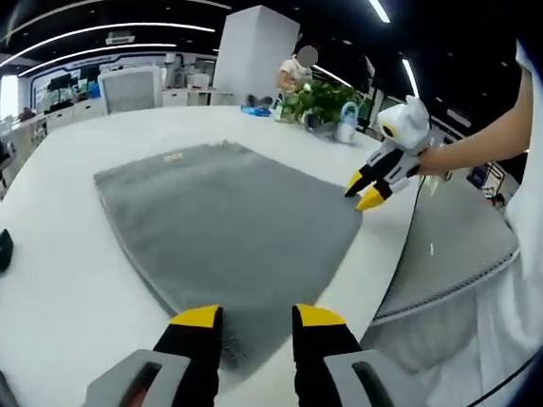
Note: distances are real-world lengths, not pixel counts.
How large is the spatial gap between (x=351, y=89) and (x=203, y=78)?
292.2 cm

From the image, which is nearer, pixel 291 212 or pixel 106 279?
pixel 106 279

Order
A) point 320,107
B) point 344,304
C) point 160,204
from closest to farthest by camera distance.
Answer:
point 344,304 → point 160,204 → point 320,107

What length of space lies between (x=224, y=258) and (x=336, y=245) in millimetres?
141

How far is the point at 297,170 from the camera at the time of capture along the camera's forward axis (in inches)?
16.73

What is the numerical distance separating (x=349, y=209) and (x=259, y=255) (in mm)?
204

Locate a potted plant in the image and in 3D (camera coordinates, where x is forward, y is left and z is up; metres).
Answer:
(322, 101), at (0.836, -0.239, 0.482)

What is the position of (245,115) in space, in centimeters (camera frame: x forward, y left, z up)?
(96.2, 13.1, 45.6)

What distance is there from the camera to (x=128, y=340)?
9.3cm

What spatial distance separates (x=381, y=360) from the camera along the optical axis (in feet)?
0.18

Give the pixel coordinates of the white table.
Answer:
[54, 288]

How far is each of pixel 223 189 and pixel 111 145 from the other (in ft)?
1.20

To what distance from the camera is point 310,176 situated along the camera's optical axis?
41.2 centimetres

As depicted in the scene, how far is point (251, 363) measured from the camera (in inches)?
4.26

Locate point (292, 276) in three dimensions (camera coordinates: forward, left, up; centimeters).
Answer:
(18.7, -2.1, -7.1)

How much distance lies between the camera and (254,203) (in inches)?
10.97

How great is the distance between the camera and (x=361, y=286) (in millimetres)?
195

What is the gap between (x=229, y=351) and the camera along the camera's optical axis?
113mm

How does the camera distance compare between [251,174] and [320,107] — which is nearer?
[251,174]
